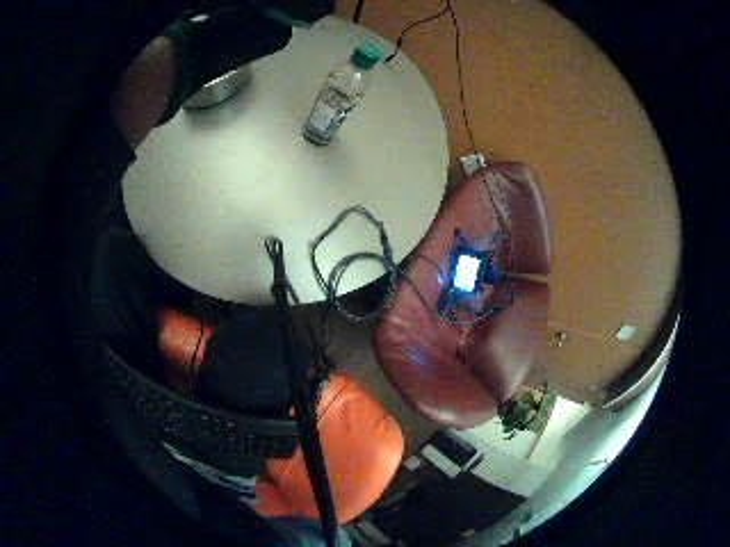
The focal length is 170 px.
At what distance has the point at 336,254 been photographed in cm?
35.0

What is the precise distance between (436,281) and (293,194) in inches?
17.40

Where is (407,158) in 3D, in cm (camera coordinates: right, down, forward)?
(9.7, -28.0, 40.8)

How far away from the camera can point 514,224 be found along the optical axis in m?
0.619

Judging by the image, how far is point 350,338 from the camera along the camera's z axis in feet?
3.799

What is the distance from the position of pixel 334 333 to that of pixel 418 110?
4.213 ft

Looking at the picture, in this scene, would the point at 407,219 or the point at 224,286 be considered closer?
the point at 224,286

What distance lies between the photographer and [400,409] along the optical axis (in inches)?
47.99

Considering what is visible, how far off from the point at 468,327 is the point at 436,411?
2.052 feet

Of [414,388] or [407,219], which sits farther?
[407,219]

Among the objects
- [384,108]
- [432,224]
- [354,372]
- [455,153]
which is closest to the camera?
[384,108]

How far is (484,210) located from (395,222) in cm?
46.0

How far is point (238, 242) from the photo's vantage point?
24.5 cm

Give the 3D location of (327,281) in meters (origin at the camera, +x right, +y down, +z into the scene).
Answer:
(-0.088, 0.037, 0.346)

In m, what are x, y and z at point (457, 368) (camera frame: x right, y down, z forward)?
(0.267, 0.323, 0.441)

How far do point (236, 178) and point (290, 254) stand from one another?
16.8 centimetres

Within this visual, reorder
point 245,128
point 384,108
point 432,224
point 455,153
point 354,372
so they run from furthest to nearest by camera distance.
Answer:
point 354,372, point 455,153, point 432,224, point 384,108, point 245,128

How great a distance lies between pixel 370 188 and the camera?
0.366 metres

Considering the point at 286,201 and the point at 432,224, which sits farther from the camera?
the point at 432,224

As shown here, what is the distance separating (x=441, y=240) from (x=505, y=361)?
2.168 ft

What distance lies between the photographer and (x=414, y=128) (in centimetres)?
40.6

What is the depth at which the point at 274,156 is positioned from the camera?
252 millimetres

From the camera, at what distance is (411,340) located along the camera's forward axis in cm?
38.1
